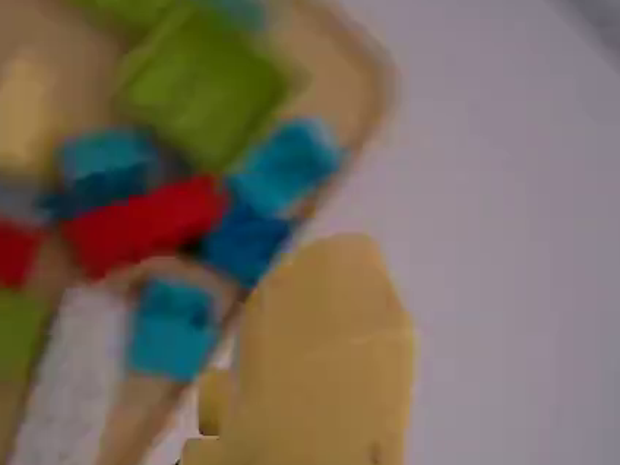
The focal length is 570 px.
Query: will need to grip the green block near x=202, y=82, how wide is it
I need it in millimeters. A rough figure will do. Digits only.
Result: 63
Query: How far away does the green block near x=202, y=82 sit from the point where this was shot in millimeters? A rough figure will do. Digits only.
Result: 264
